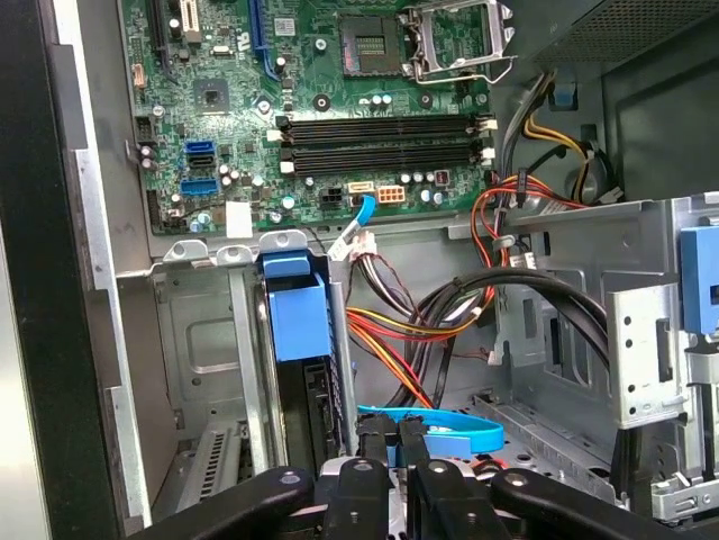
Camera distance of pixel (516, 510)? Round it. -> 10 cm
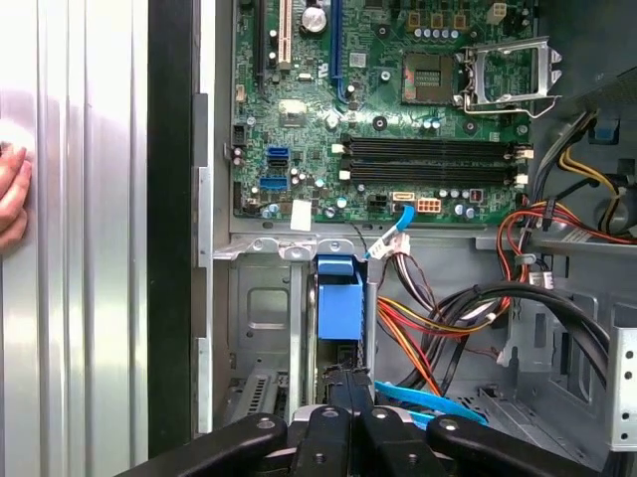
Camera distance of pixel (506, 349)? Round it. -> 29 cm
